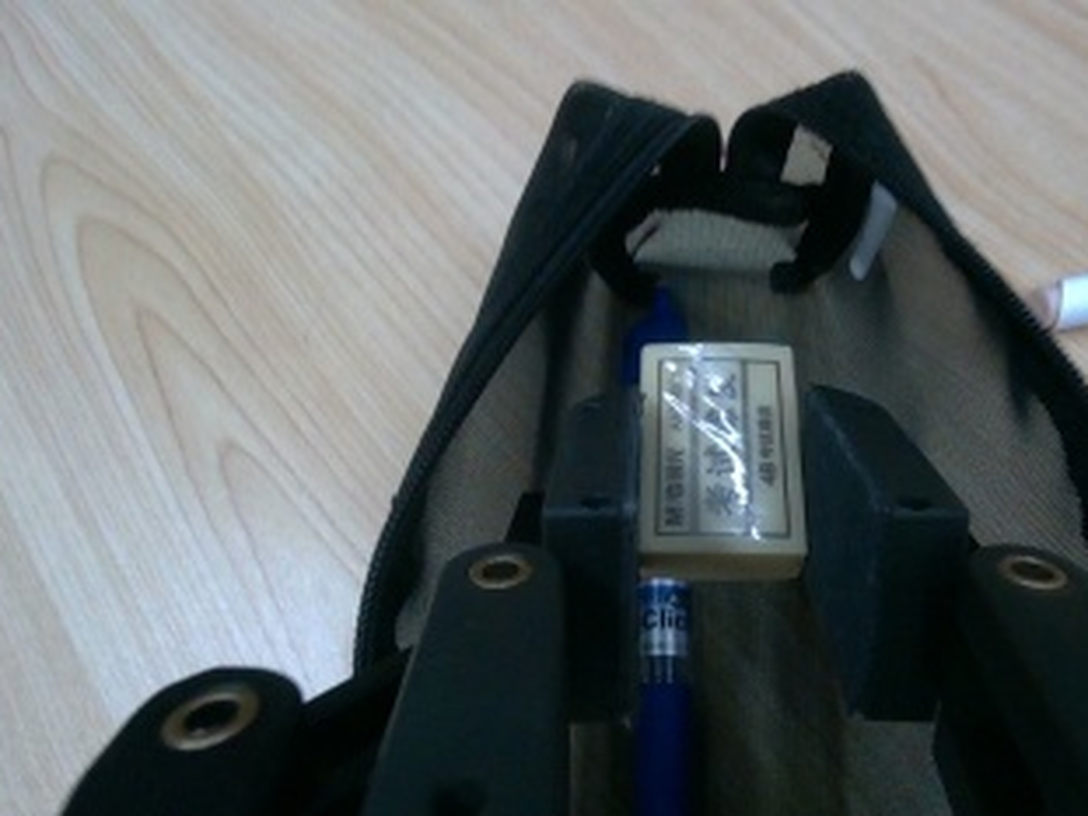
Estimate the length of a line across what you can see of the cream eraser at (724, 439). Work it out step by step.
Real size ≈ 3.2 cm
Edge pixels: (724, 344), (724, 579)
Size in the image = 579 − 344 = 235 px
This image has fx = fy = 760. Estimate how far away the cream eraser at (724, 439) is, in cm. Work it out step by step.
Distance from the camera = focal length × real size ÷ size in the image = 760 × 3.2 ÷ 235 = 10.3 cm
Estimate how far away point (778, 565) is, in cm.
9.2
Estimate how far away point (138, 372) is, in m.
0.191
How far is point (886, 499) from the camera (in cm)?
7.3
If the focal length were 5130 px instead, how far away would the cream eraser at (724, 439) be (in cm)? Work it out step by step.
Distance from the camera = focal length × real size ÷ size in the image = 5130 × 3.2 ÷ 235 = 69.9 cm
